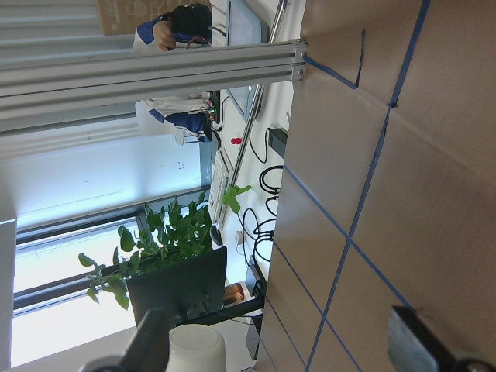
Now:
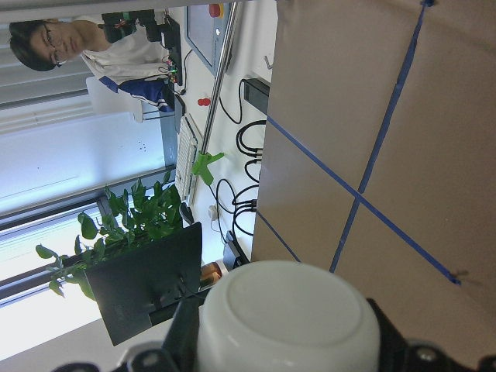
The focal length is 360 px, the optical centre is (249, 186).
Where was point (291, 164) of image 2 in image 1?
[300, 206]
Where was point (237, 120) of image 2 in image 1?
[263, 159]
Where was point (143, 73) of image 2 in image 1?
[187, 107]
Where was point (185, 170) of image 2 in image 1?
[217, 197]
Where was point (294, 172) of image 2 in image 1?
[303, 213]
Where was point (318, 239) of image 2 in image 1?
[320, 271]
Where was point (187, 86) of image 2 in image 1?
[223, 125]
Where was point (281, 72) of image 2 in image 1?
[294, 135]
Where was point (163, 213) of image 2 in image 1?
[195, 232]
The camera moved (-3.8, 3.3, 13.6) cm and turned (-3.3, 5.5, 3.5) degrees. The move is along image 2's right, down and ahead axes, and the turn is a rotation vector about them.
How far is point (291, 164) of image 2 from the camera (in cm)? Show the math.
In image 1: (300, 206)
Lens distortion: small
Corrected for the turn = (300, 206) rotated by (3.3, -5.5, -3.5) degrees = (266, 183)
Parallax in x = 266 - 291 = -25 px
Pixels from centre = 266 - 249 = 17 px
Depth = (focal length · move right - pixels from centre · move ahead) / parallax = (360 · (-3.8) - 17 · 13.6) / (-25) = (-1368 - 231.2) / (-25) = -1599.2 / (-25) = 64.0 cm
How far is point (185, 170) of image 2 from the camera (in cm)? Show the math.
In image 1: (217, 197)
Lens distortion: small
Corrected for the turn = (217, 197) rotated by (3.3, -5.5, -3.5) degrees = (182, 179)
Parallax in y = 179 - 170 = 9 px, too small to triangulate
Estimated depth ≈ 134.0 cm
